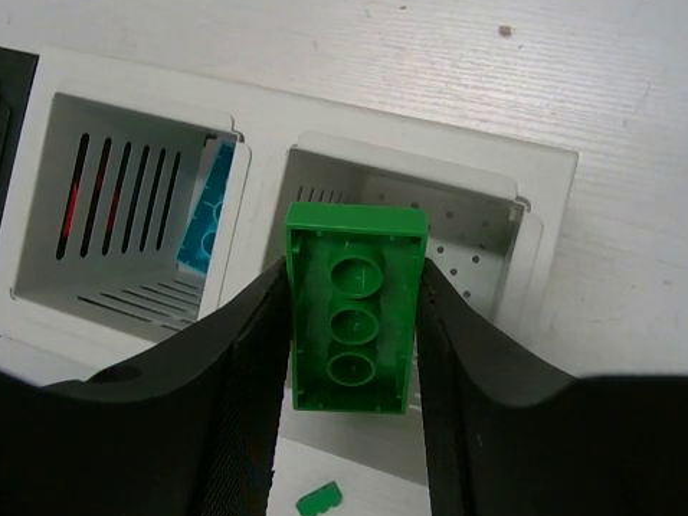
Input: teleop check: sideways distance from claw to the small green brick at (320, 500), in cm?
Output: left 2.6 cm
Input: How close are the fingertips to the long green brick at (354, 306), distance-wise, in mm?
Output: around 17 mm
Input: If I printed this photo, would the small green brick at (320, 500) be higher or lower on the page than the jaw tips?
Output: lower
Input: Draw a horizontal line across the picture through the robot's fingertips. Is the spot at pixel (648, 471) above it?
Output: no
